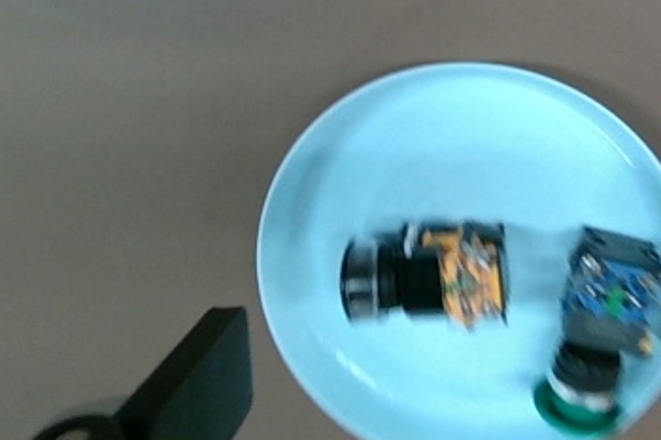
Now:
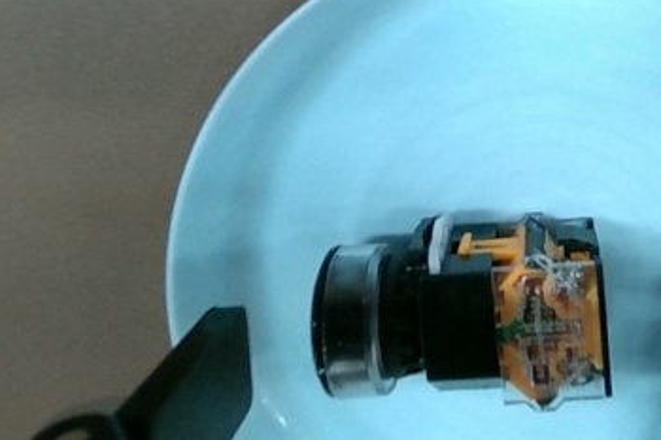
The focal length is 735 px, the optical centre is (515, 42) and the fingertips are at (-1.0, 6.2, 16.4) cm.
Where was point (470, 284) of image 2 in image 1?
[427, 261]
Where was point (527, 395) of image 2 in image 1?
[460, 324]
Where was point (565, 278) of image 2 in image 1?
[480, 258]
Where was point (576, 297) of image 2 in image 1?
[487, 268]
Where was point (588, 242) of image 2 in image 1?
[496, 238]
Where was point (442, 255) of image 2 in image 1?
[413, 246]
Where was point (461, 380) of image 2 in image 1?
[423, 315]
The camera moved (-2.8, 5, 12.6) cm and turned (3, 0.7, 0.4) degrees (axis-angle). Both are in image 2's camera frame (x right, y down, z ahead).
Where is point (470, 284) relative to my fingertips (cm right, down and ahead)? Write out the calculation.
In image 1: (427, 261)
Lens distortion: small
Without the rotation = (427, 261) rotated by (-3, -0.7, -0.4) degrees = (418, 305)
Shift in x = 418 - 470 = -52 px
Pixels from centre = 418 - 515 = -97 px
Depth = (focal length * move right - pixels from centre * move ahead) / shift = (735 * (-2.8) - (-97) * 12.6) / (-52) = (-2058 - (-1222.2)) / (-52) = -835.8 / (-52) = 16.1 cm
Right of the camera = (x - centre x) * depth / focal length = (470 - 515) * 16.1 / 735 = -1.0 cm
Down from the camera = (y - centre y) * depth / focal length = (284 - 42) * 16.1 / 735 = 5.3 cm
Offset = (right, down, depth) - fingertips = (-1.0, 5.3, 16.1) - (-1.0, 6.2, 16.4) = (0.0, -0.9, -0.3) cm
Between the fingers? yes
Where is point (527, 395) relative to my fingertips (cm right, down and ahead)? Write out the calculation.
In image 1: (460, 324)
Lens distortion: small
Without the rotation = (460, 324) rotated by (-3, -0.7, -0.4) degrees = (452, 370)
Shift in x = 452 - 527 = -75 px
Pixels from centre = 452 - 515 = -63 px
Depth = (focal length * move right - pixels from centre * move ahead) / shift = (735 * (-2.8) - (-63) * 12.6) / (-75) = (-2058 - (-793.8)) / (-75) = -1264.2 / (-75) = 16.9 cm
Right of the camera = (x - centre x) * depth / focal length = (527 - 515) * 16.9 / 735 = 0.3 cm
Down from the camera = (y - centre y) * depth / focal length = (395 - 42) * 16.9 / 735 = 8.1 cm
Offset = (right, down, depth) - fingertips = (0.3, 8.1, 16.9) - (-1.0, 6.2, 16.4) = (1.3, 1.9, 0.5) cm
Between the fingers? no
